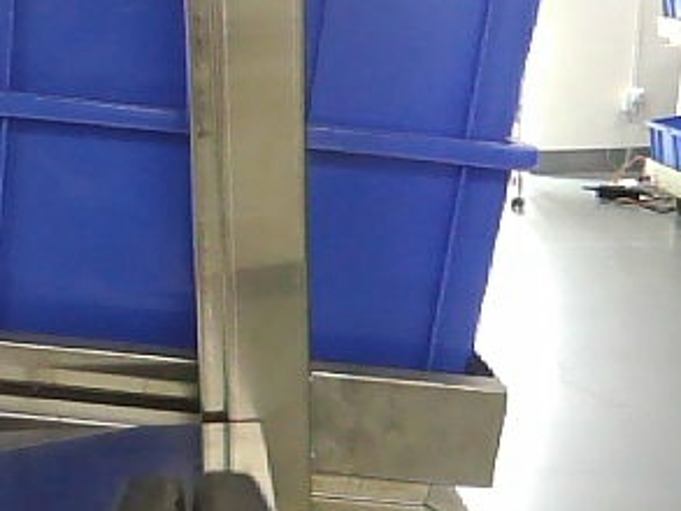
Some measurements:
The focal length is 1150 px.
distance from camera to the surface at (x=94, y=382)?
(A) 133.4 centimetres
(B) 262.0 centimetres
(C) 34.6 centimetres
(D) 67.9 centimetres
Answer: D
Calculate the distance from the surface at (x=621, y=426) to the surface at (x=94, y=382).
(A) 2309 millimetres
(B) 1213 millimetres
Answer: A
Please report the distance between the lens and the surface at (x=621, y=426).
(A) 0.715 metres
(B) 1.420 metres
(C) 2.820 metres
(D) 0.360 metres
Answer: C
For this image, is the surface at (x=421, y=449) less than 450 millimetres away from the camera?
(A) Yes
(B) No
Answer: B
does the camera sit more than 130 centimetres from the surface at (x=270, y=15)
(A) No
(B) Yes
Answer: A
